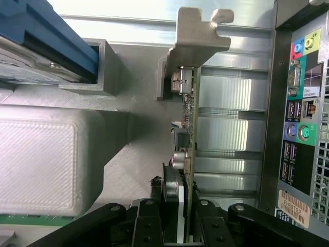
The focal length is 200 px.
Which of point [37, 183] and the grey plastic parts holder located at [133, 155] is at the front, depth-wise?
Point [37, 183]
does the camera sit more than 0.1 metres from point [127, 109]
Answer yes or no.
Yes
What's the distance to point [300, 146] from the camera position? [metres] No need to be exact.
0.16 metres
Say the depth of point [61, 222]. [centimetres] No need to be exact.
17 centimetres
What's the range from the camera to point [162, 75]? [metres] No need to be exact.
0.15 metres
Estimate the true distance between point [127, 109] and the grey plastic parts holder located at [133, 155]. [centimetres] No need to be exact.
4 centimetres
